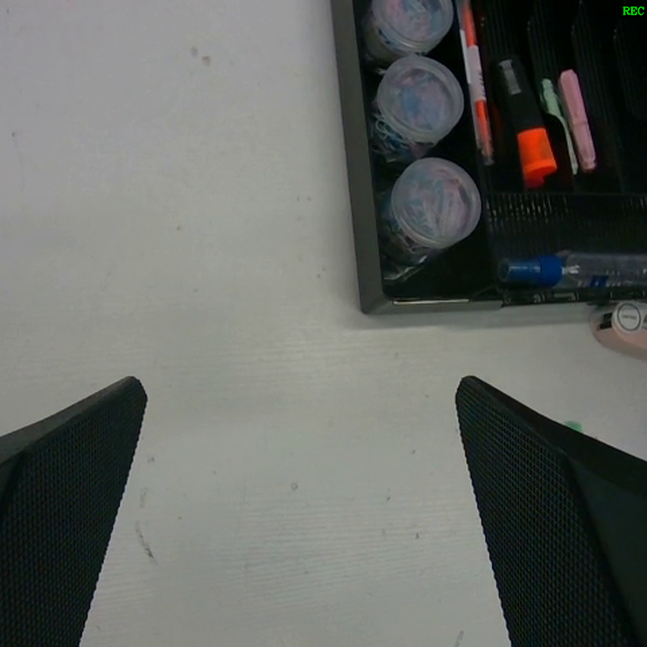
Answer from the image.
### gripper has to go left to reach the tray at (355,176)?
No.

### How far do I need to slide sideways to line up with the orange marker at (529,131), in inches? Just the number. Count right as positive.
+6.5

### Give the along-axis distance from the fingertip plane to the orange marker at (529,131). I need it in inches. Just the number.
11.4

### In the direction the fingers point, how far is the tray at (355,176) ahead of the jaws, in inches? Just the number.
9.7

